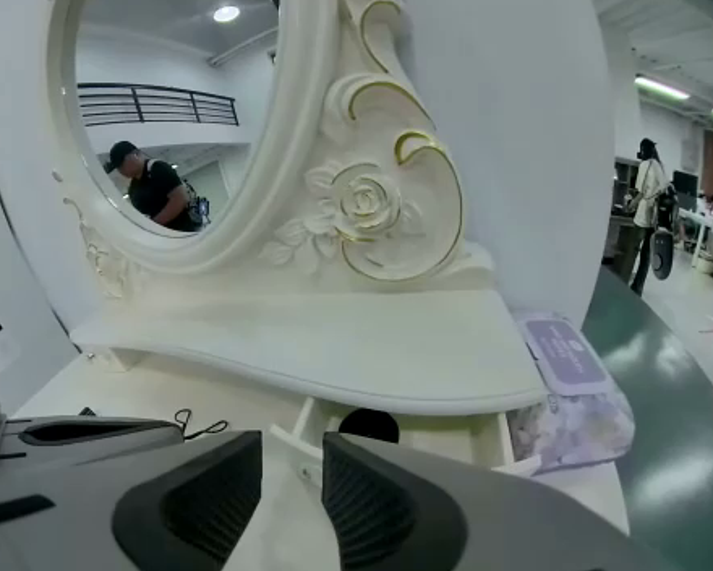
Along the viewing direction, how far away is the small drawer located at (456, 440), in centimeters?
18.3

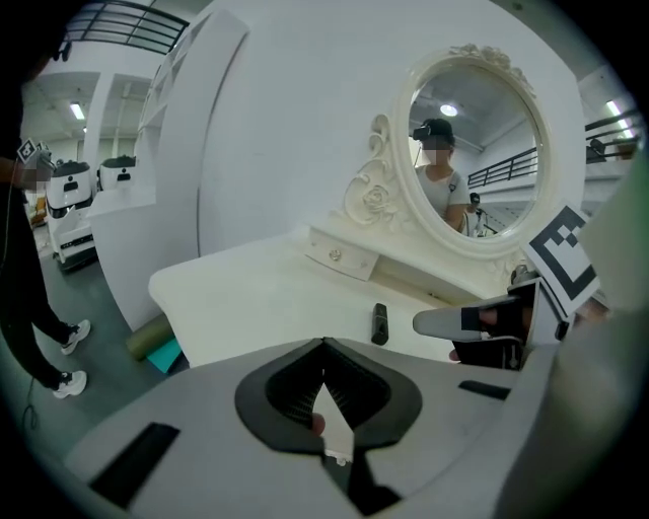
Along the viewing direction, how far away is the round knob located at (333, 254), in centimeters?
33.0

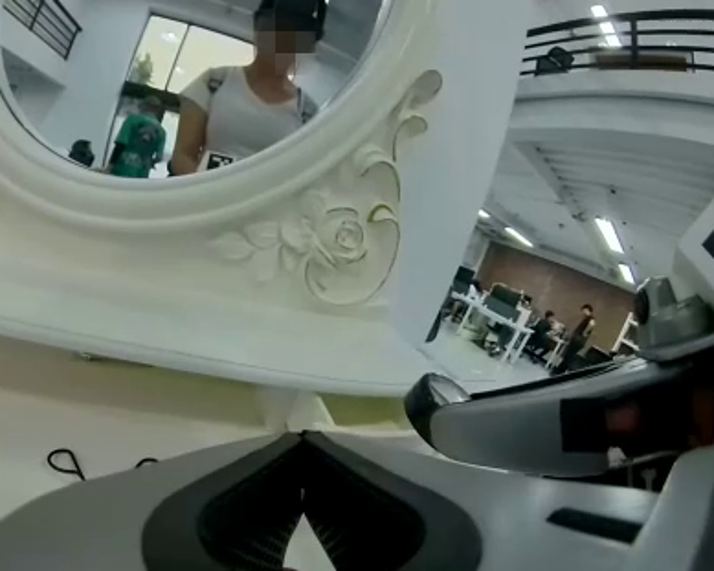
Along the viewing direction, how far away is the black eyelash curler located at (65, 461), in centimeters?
10.4

